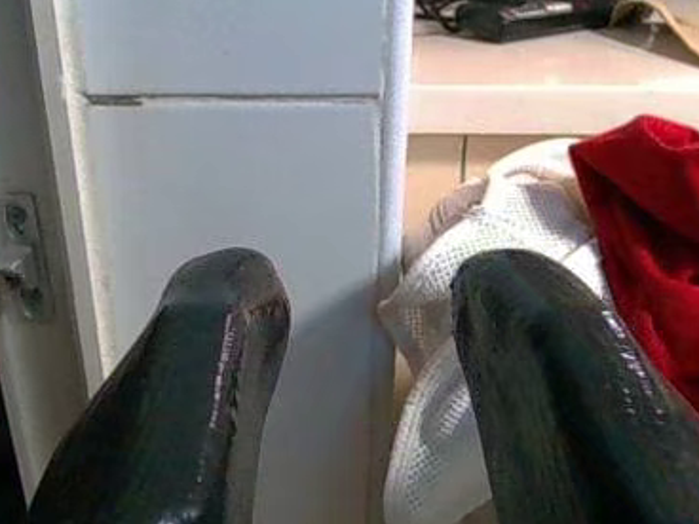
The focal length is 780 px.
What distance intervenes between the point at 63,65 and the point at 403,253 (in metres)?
0.16

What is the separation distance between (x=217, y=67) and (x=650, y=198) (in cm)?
17.1

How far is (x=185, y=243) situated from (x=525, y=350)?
0.856 feet

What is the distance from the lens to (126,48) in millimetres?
281

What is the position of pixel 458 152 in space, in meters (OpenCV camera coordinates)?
(0.080, -0.080, 0.563)

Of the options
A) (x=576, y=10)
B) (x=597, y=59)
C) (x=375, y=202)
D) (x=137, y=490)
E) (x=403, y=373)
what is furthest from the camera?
(x=576, y=10)

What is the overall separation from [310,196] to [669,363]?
148 mm

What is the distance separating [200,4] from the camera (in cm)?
27.6

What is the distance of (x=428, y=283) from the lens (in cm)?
29.7

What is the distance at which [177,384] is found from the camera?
0.07m

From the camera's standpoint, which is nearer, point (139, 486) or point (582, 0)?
point (139, 486)

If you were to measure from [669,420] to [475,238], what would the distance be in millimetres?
239

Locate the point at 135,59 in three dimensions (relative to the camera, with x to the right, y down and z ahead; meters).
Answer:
(-0.082, -0.077, 0.284)

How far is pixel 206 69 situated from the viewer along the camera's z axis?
0.944 feet

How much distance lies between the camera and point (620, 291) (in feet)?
0.98

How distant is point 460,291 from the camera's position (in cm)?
10.5

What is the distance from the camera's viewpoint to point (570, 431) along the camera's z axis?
0.07 m

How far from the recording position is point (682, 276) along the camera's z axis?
0.956ft

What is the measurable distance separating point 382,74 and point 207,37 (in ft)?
0.23

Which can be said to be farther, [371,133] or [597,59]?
[597,59]

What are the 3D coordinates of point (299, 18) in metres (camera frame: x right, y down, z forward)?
(-0.019, -0.091, 0.281)

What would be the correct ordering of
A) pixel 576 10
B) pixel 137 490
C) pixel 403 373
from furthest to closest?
pixel 576 10 > pixel 403 373 > pixel 137 490
